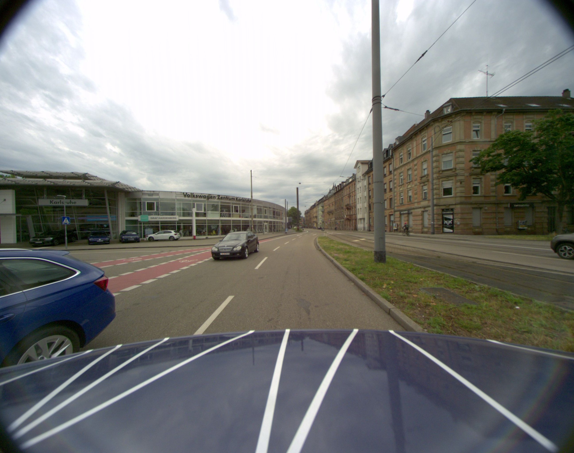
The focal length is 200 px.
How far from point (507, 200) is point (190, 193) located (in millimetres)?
43153

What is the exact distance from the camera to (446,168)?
26.5 meters

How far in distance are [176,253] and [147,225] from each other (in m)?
18.8

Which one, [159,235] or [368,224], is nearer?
[159,235]

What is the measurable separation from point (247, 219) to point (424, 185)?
29.6m

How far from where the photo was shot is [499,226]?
25.3 m

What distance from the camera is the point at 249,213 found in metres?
40.9

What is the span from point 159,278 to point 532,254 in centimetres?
1799

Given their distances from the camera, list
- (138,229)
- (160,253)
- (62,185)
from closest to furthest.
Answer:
(160,253) < (62,185) < (138,229)

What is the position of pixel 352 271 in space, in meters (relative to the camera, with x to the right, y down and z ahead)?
(2.08, 1.40, 6.54)

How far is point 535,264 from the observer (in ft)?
26.3

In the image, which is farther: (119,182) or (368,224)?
(368,224)

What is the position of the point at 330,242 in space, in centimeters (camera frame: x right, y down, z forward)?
(399, 125, 1876)

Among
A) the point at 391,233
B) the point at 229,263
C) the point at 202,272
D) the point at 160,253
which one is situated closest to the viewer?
the point at 202,272

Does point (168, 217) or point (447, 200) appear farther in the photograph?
point (168, 217)

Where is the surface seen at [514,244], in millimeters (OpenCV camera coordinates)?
(17146, 1207, 15282)

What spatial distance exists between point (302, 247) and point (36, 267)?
1474 cm

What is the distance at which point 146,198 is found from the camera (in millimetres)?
30097

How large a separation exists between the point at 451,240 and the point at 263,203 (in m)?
32.3

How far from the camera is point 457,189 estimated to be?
83.1 feet

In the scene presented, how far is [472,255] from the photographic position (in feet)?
34.6

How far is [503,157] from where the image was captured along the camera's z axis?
820 inches

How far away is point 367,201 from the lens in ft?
163
